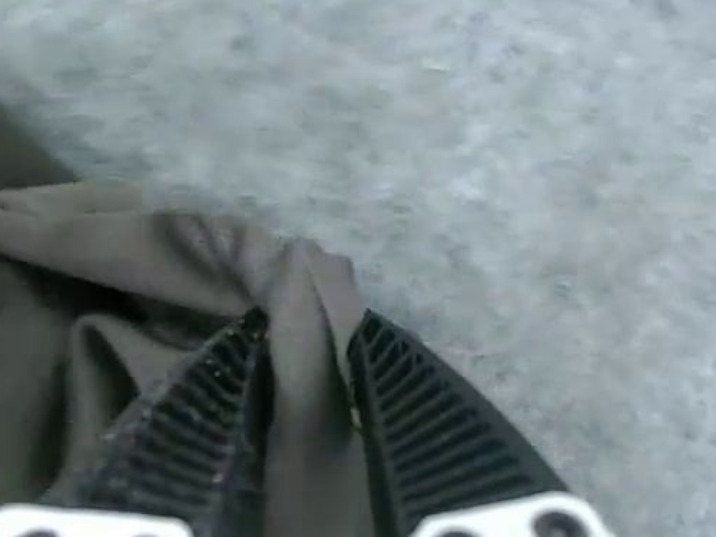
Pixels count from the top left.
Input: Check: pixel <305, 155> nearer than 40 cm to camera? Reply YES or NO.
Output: YES
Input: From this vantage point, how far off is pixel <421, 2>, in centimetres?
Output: 19.1 cm
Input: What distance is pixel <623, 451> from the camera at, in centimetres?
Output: 20.8 cm
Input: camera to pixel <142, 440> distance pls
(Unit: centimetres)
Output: 9.2 cm
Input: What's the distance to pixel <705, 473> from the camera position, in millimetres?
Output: 214 mm
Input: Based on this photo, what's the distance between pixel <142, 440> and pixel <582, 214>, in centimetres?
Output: 15.5 cm
